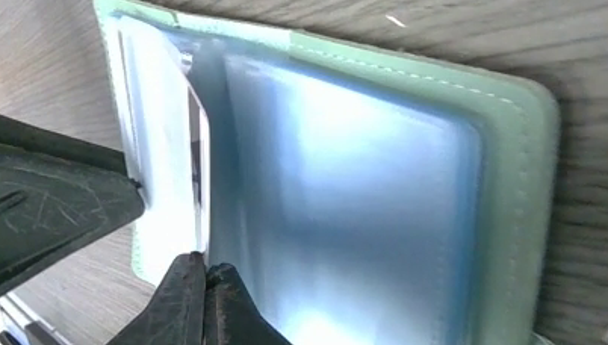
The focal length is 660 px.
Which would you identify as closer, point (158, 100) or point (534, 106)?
point (534, 106)

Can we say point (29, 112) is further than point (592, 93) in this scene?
Yes

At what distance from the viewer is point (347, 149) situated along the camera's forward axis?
131 millimetres

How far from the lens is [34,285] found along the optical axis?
0.491 meters

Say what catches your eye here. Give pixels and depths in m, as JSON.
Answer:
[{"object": "holder", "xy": [511, 208], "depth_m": 0.106}, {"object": "striped card", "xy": [162, 138], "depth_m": 0.185}]

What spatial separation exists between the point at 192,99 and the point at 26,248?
0.261 feet

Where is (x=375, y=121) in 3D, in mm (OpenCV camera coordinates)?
(13, -9, 122)

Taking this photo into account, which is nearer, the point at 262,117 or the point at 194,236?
the point at 262,117

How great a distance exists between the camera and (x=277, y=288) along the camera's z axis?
168 mm

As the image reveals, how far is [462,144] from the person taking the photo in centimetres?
10.8

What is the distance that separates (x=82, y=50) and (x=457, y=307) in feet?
0.595

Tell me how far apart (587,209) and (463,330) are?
0.114 feet

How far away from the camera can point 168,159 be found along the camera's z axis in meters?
0.187

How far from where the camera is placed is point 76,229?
0.645ft

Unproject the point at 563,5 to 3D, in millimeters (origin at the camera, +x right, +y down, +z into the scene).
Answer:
(33, -22, 91)

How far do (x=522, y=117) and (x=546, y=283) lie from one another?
0.087 feet

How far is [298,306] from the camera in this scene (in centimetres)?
16.3

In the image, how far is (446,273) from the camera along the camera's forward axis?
119 mm
